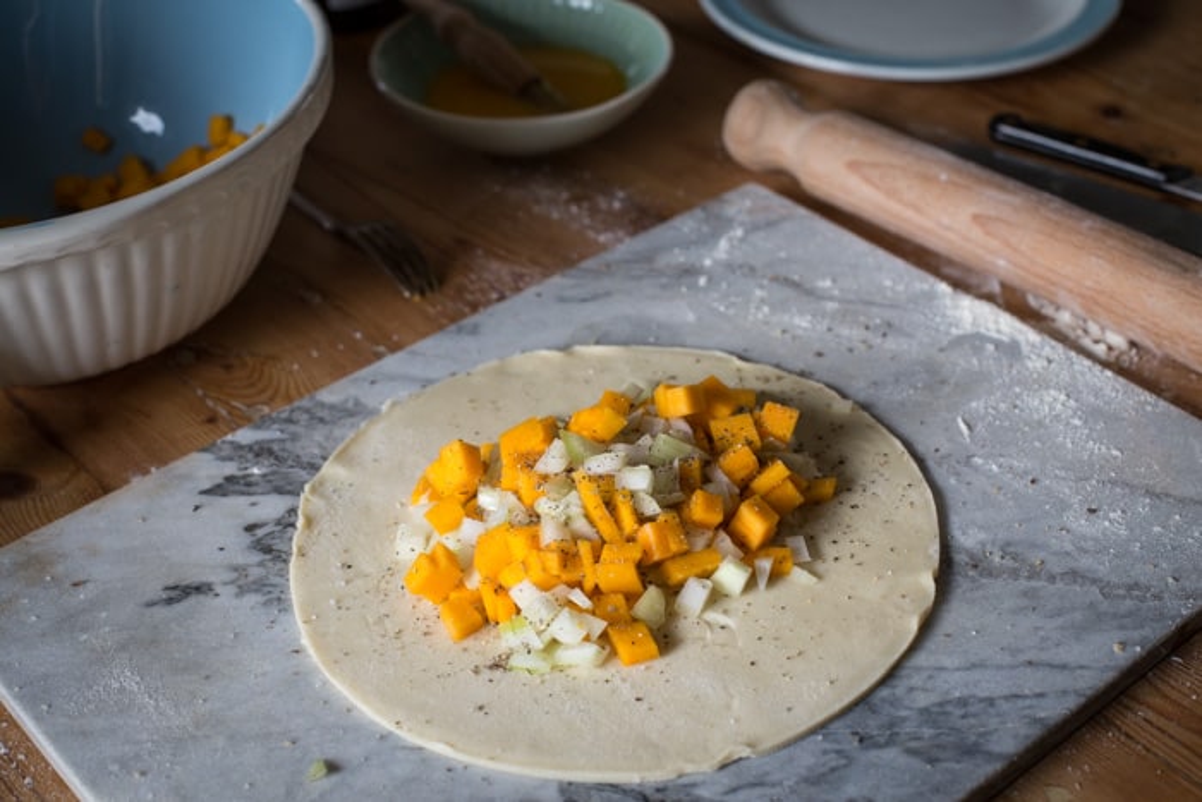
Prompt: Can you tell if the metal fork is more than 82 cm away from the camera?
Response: Yes.

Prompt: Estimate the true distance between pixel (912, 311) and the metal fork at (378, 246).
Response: 26.2 cm.

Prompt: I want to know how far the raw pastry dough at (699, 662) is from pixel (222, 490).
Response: 22.5 cm.

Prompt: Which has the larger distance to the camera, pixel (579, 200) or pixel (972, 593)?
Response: Pixel (579, 200).

